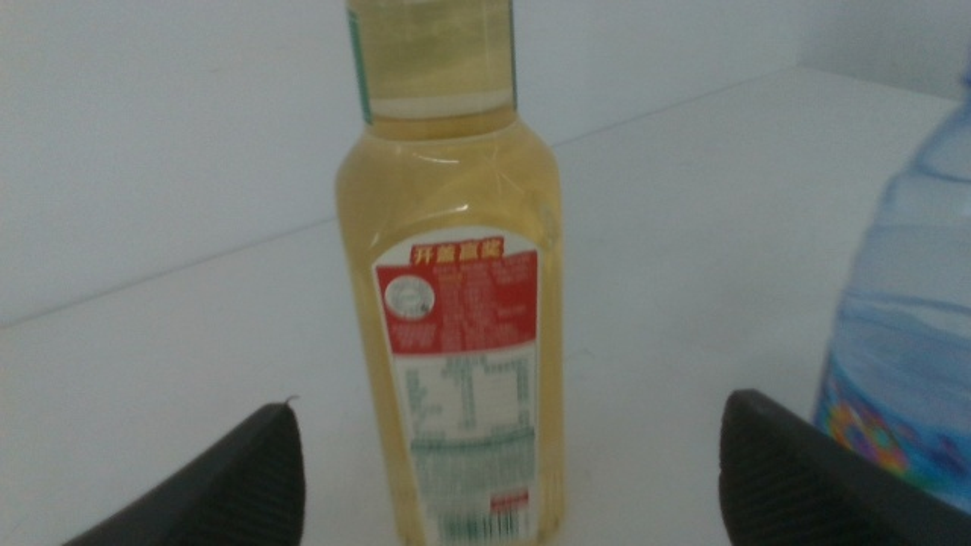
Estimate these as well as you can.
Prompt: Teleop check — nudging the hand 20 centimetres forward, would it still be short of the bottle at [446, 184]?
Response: No

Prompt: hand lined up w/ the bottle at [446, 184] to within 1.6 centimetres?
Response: No

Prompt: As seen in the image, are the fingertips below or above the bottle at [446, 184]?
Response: Below

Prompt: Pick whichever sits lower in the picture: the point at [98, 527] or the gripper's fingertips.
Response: The point at [98, 527]

